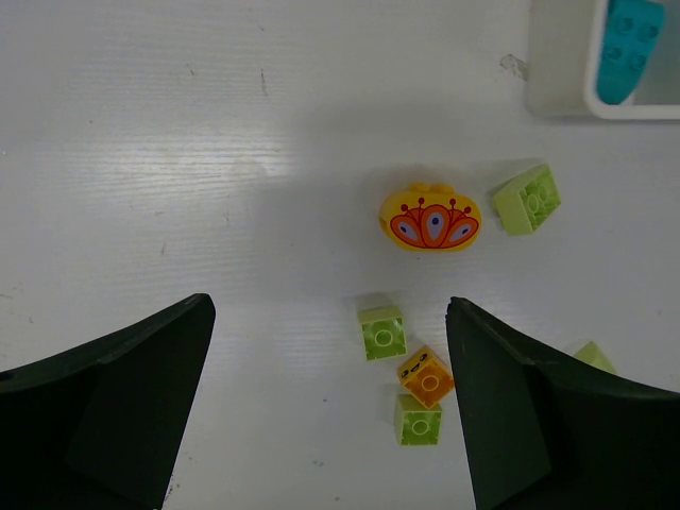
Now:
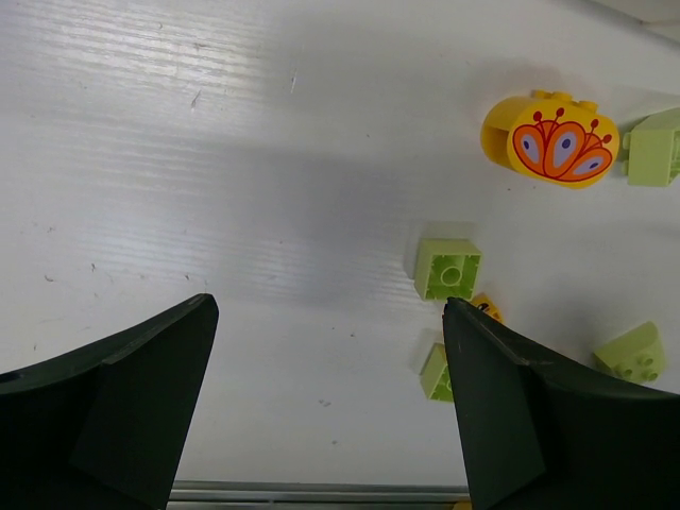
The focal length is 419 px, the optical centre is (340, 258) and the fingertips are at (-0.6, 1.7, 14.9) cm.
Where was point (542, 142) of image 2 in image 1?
[416, 224]
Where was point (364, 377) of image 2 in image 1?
[345, 434]
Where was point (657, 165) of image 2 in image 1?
[520, 217]
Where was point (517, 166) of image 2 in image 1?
[402, 245]
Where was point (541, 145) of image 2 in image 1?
[415, 226]
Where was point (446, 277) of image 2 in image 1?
[380, 340]
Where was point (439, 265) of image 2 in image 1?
[371, 331]
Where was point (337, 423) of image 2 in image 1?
[333, 479]
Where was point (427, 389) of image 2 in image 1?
[398, 436]
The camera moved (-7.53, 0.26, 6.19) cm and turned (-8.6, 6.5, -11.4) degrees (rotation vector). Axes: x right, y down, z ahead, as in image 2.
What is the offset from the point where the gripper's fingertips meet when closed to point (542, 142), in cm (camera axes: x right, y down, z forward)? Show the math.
Same point in image 1: (416, 224)
Lens distortion: small
Corrected for the turn = (416, 224) rotated by (8.6, -6.5, 11.4) degrees = (380, 172)
Disparity in x = 380 - 542 = -162 px
Pixels from centre = 380 - 340 = 40 px
Depth = (focal length * move right - pixels from centre * move ahead) / disparity = (419 * (-7.53) - 40 * 6.19) / (-162) = (-3155.07 - 247.6) / (-162) = -3402.67 / (-162) = 21.0 cm
Right of the camera: about 10.3 cm
Down from the camera: about -5.9 cm
Offset = (right, down, depth) - fingertips = (10.3, -5.9, 21.0) - (-0.6, 1.7, 14.9) = (10.9, -7.6, 6.1) cm
Between the fingers? no
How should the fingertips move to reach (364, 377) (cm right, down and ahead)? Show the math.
Same point in image 1: (345, 434)
Lens distortion: small
Corrected for the turn = (345, 434) rotated by (8.6, -6.5, 11.4) degrees = (271, 359)
Disparity in x = 271 - 364 = -93 px
Pixels from centre = 271 - 340 = -69 px
Depth = (focal length * move right - pixels from centre * move ahead) / disparity = (419 * (-7.53) - (-69) * 6.19) / (-93) = (-3155.07 - (-427.11)) / (-93) = -2727.96 / (-93) = 29.3 cm
Right of the camera = (x - centre x) * depth / focal length = (364 - 340) * 29.3 / 419 = 1.7 cm
Down from the camera = (y - centre y) * depth / focal length = (377 - 258) * 29.3 / 419 = 8.3 cm
Offset = (right, down, depth) - fingertips = (1.7, 8.3, 29.3) - (-0.6, 1.7, 14.9) = (2.3, 6.6, 14.4) cm
Between the fingers? no
